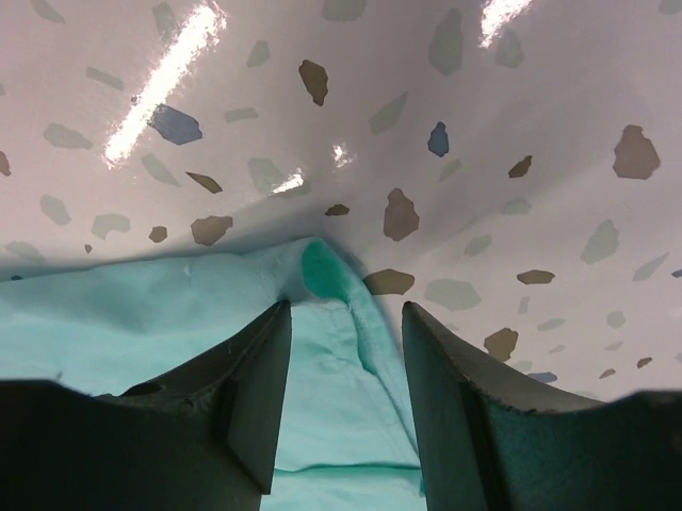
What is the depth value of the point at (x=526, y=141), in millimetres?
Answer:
126 mm
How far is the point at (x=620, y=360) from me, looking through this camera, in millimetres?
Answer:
196 mm
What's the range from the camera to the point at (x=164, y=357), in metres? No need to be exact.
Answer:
0.21 m
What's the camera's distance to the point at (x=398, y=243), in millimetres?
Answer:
158 mm
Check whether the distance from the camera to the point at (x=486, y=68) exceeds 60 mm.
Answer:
yes
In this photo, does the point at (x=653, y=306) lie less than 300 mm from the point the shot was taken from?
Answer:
yes
